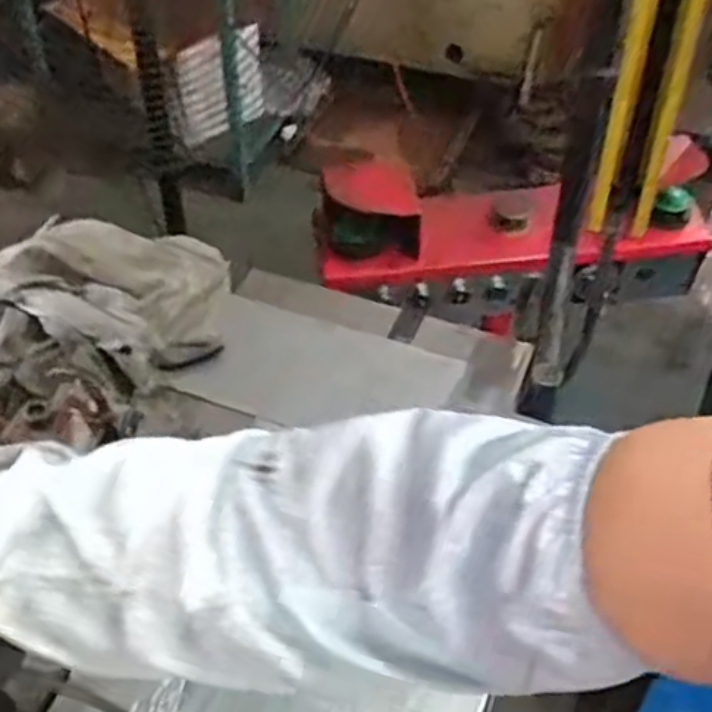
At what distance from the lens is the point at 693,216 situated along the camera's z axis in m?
1.373

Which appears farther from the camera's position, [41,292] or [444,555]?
[41,292]

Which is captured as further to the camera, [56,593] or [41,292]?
[41,292]

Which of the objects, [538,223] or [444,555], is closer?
[444,555]

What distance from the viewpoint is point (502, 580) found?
284 millimetres

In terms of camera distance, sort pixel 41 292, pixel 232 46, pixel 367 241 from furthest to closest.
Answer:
1. pixel 232 46
2. pixel 367 241
3. pixel 41 292

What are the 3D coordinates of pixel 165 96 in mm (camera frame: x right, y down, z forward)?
(-512, -694, 2527)

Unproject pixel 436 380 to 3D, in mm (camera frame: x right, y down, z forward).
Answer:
(72, 23, 817)

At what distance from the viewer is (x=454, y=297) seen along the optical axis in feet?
4.440

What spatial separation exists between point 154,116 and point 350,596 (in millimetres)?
2511

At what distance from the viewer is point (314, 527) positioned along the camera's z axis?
325 mm

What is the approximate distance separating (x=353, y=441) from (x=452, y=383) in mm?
495

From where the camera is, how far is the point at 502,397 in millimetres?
805

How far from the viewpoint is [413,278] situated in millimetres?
1330

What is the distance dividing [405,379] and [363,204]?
1.612 feet

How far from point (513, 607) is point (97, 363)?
586 millimetres

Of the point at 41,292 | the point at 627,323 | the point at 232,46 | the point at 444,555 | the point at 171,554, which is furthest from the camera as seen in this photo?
the point at 232,46

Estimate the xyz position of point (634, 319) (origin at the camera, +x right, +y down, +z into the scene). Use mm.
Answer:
(544, -70, 1790)

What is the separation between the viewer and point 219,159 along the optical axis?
270.9 cm

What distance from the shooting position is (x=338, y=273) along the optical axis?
1.333 meters

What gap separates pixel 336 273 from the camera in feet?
4.373

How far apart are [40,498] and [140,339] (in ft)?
1.460

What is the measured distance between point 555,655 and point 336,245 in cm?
105.2
